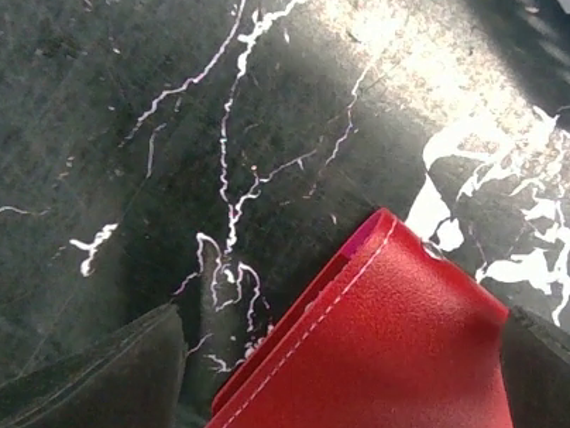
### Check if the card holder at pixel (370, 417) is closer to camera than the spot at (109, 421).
nope

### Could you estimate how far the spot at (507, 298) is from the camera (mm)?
162 mm

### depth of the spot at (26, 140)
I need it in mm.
158 mm

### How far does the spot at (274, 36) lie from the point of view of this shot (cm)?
15 cm

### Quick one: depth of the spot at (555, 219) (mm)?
157 mm

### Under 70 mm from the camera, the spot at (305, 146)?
nope

